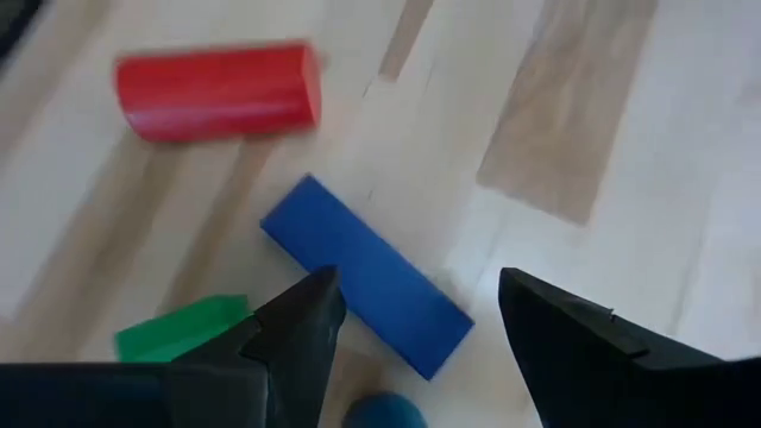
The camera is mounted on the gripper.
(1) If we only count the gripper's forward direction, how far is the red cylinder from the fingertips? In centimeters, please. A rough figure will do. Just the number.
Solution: 3
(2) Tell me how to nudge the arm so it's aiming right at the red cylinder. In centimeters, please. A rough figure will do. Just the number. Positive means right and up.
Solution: [-6, 5]
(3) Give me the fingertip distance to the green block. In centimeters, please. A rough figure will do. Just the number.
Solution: 7
